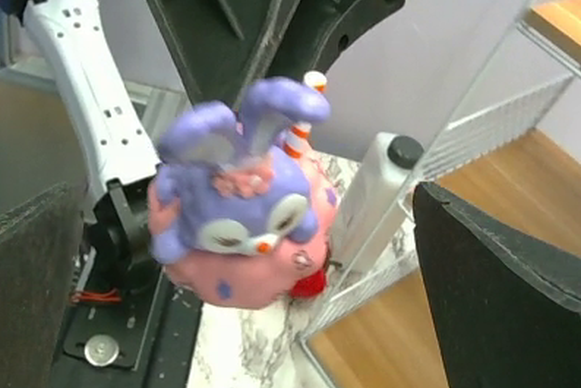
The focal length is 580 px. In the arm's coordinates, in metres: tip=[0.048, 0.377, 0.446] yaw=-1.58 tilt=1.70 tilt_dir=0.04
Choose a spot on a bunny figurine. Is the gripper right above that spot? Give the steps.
Bunny figurine: at (240, 211)
Where the gripper would land: (245, 196)
Offset right in the image ≈ -0.002 m
Offset up in the image ≈ -0.010 m
Image right, in the arm's axes = (cos(yaw), sin(yaw)) = (cos(-1.58), sin(-1.58)) = (-0.009, -1.000)
Image up, in the arm's axes = (-sin(yaw), cos(yaw)) = (1.000, -0.009)
Move = offset right × image right + offset up × image up = -0.002 × (-0.009, -1.000) + (-0.010) × (1.000, -0.009) = (-0.010, 0.002) m
New position = tip + move = (0.048, 0.377) + (-0.010, 0.002) = (0.038, 0.379) m
Length of the move = √((-0.010)² + 0.002²) = 0.010 m
Lined up (within 0.02 m)? 0.010 < 0.02, so yes
